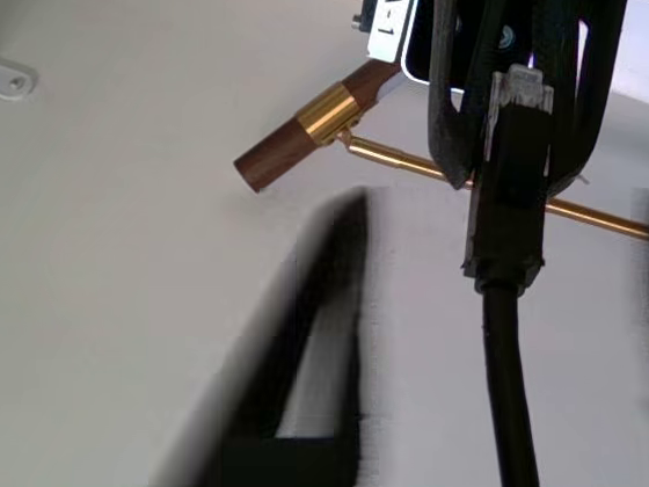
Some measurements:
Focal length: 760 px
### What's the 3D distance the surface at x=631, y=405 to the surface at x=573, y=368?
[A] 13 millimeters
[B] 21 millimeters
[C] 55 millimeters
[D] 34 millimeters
[C] 55 millimeters

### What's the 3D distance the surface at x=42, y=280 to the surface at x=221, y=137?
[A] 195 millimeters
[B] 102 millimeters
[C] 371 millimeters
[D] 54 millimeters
[A] 195 millimeters

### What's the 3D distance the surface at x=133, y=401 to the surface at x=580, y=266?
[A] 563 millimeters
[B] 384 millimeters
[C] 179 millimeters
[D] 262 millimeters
[B] 384 millimeters

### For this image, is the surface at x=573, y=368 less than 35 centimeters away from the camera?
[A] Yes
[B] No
[B] No

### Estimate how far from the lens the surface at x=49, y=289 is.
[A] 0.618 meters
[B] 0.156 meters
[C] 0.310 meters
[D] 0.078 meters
[A] 0.618 meters

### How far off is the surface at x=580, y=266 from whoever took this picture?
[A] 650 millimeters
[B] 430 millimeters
[A] 650 millimeters

